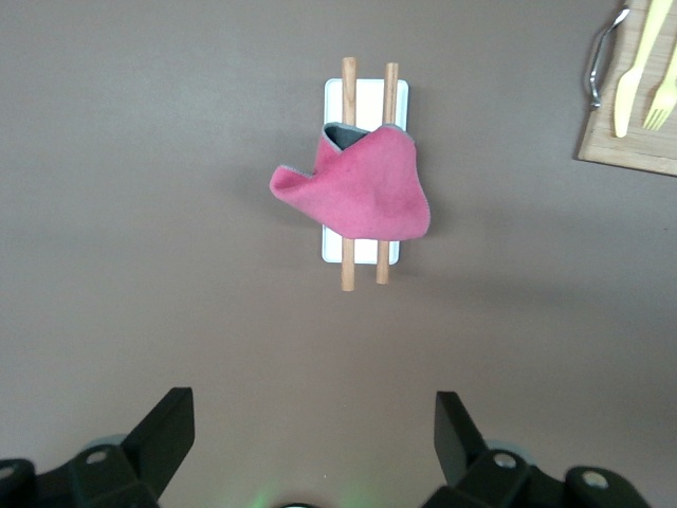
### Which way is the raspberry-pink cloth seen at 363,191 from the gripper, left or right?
right

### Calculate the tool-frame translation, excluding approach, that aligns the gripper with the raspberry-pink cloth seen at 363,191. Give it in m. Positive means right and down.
(0.032, -0.108)

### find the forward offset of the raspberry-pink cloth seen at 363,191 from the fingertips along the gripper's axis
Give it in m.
0.268

